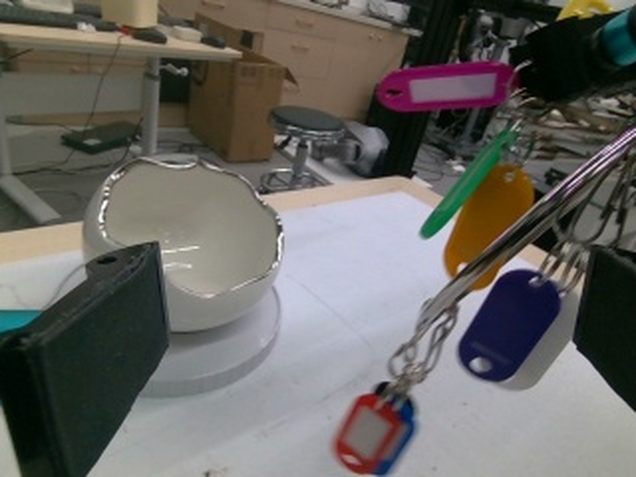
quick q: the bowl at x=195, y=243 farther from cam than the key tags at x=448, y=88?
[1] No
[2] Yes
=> [2] Yes
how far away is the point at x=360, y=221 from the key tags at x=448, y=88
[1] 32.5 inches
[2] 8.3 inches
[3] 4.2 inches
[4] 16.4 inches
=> [4] 16.4 inches
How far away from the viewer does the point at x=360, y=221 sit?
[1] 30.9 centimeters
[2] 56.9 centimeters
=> [2] 56.9 centimeters
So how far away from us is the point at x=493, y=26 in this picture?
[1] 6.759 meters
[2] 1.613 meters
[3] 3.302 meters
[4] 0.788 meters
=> [3] 3.302 meters
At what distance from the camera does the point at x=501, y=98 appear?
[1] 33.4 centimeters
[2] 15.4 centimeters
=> [2] 15.4 centimeters
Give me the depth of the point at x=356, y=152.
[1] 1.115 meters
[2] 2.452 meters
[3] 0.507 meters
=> [2] 2.452 meters
